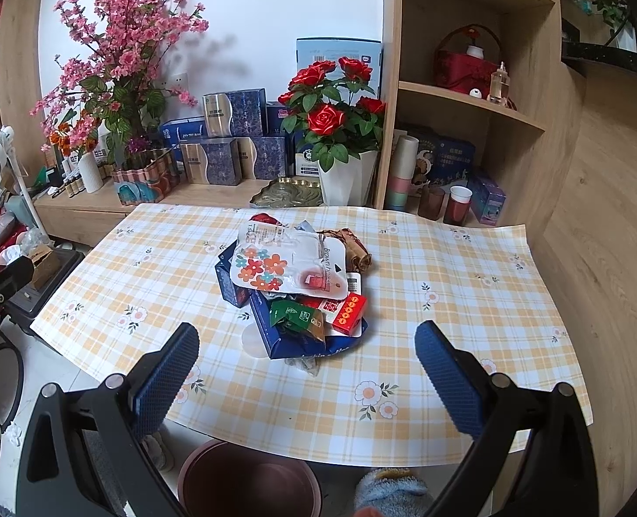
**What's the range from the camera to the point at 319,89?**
About 51.3 cm.

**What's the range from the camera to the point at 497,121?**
About 67.3 cm.

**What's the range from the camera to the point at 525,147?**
About 54.0 cm.

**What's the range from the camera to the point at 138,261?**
About 53.6 cm.

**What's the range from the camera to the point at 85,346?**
About 34.6 cm.

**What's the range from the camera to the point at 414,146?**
About 60.5 cm.

